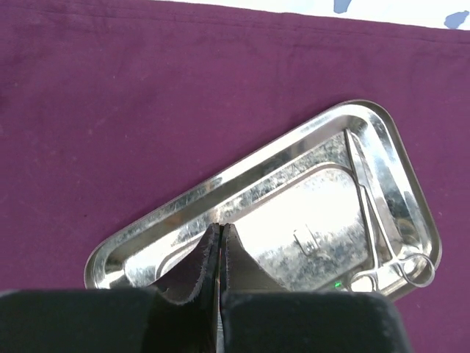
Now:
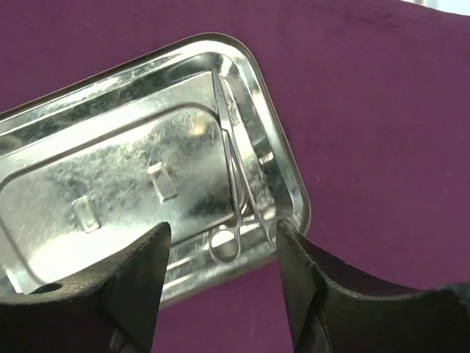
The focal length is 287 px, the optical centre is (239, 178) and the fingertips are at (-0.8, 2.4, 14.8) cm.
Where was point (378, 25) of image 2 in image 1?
out of view
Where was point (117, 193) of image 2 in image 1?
[266, 256]
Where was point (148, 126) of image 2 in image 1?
[289, 192]
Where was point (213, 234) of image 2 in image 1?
[350, 278]
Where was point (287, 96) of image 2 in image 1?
[416, 145]
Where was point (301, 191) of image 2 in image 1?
[429, 227]
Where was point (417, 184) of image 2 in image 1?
out of view
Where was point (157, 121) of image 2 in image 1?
[297, 186]
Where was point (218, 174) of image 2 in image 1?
[354, 224]
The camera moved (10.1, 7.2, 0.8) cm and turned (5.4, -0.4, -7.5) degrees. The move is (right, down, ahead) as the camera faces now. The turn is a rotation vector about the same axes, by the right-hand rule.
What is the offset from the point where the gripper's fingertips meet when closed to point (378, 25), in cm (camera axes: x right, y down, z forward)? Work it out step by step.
Match in image 1: out of view, so can't triangulate
Depth ≈ 20.9 cm
Right of the camera ≈ 10.2 cm
Down from the camera ≈ -11.3 cm
Offset = (right, down, depth) − fingertips = (10.2, -11.3, 20.9) − (-0.8, 2.4, 14.8) = (11.0, -13.7, 6.1) cm
Between the fingers? no
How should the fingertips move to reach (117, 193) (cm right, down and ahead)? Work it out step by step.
Match in image 1: (266, 256)
Lens distortion: small
With the camera's turn undone = (266, 256) rotated by (-5.4, 0.4, 7.5) degrees = (256, 289)
Parallax in x = 256 − 117 = 139 px
Pixels from centre = 256 − 239 = 17 px
Depth = (focal length × move right − pixels from centre × move ahead) ÷ parallax = (287 × 10.1 − 17 × 0.8) ÷ 139 = (2898.7 − 13.6) ÷ 139 = 2885.1 ÷ 139 = 20.8 cm
Right of the camera = (x − centre x) × depth ÷ focal length = (117 − 239) × 20.8 ÷ 287 = -8.8 cm
Down from the camera = (y − centre y) × depth ÷ focal length = (193 − 178) × 20.8 ÷ 287 = 1.1 cm
Offset = (right, down, depth) − fingertips = (-8.8, 1.1, 20.8) − (-0.8, 2.4, 14.8) = (-8.0, -1.3, 6.0) cm
Between the fingers? no
